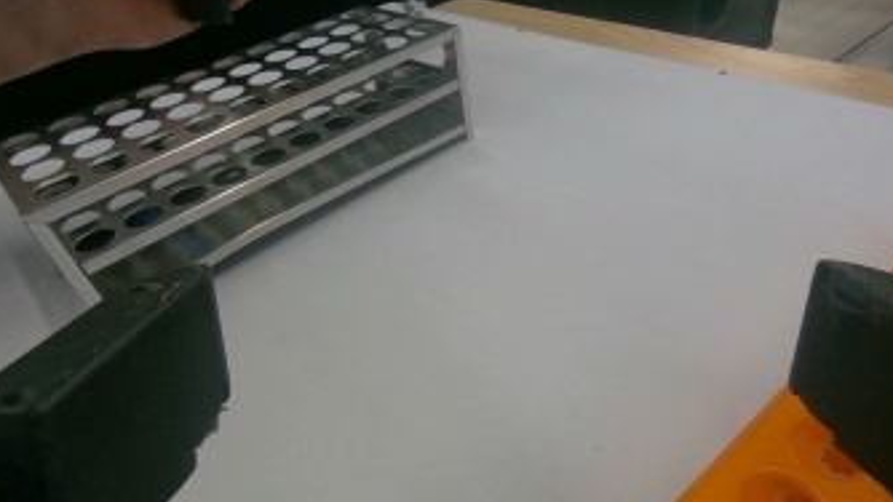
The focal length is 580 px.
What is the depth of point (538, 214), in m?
0.313
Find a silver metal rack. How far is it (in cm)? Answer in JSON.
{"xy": [319, 84], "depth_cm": 30.0}
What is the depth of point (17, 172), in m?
0.265
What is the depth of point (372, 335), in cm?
26.1
